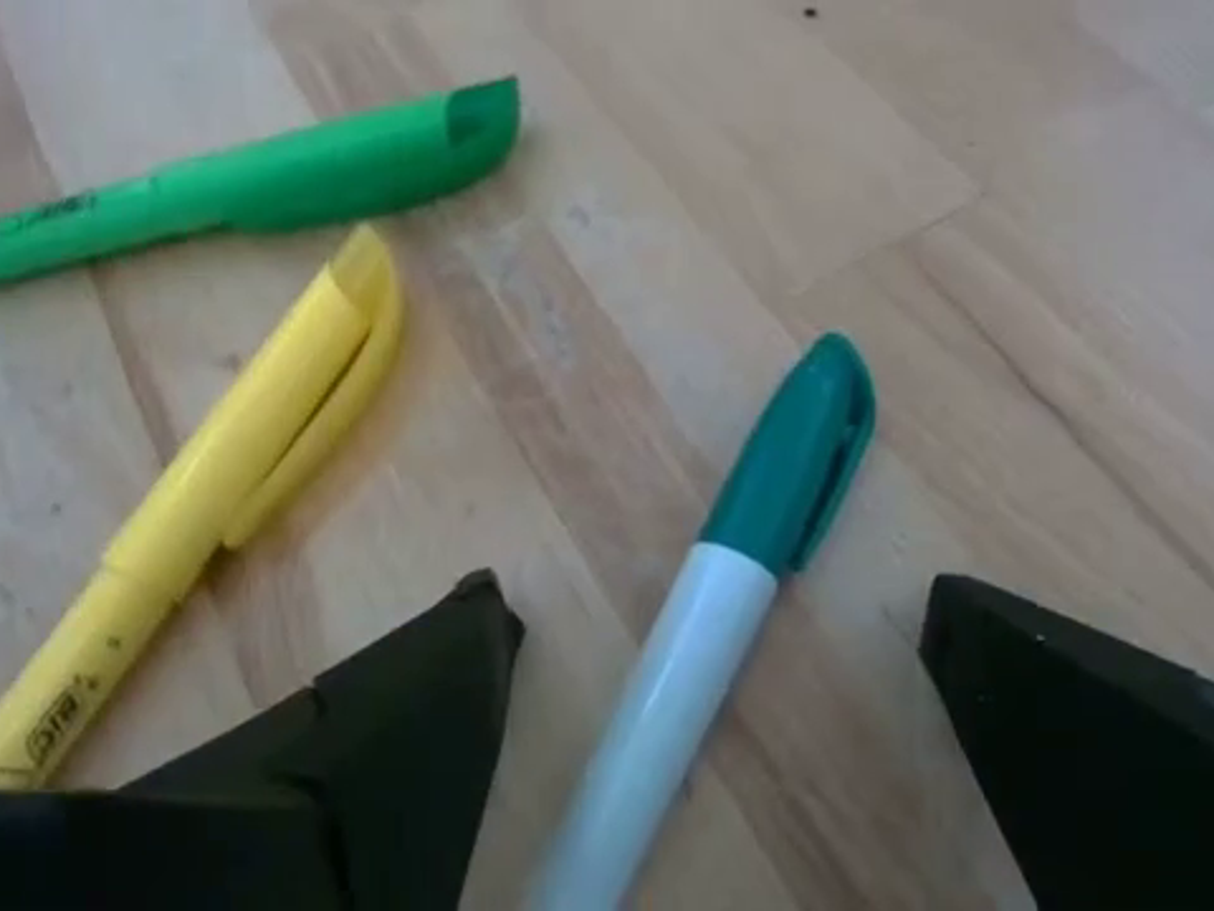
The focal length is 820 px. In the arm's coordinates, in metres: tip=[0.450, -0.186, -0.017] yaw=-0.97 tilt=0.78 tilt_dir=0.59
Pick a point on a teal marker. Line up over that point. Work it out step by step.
Teal marker: pixel (722, 621)
Where the gripper would land: (714, 607)
Gap right in the image ≈ 0.000 m
Gap up in the image ≈ -0.004 m
Image right, in the arm's axes = (cos(yaw), sin(yaw)) = (cos(-0.97), sin(-0.97)) = (0.565, -0.825)
Image up, in the arm's axes = (-sin(yaw), cos(yaw)) = (0.825, 0.565)
Move = gap right × image right + gap up × image up = 0.000 × (0.565, -0.825) + (-0.004) × (0.825, 0.565) = (-0.003, -0.002) m
Goal = tip + move = (0.450, -0.186) + (-0.003, -0.002) = (0.447, -0.188) m
Length of the move = √((-0.003)² + (-0.002)²) = 0.004 m
Already lined up (within 0.02 m)? 0.004 < 0.02, so yes
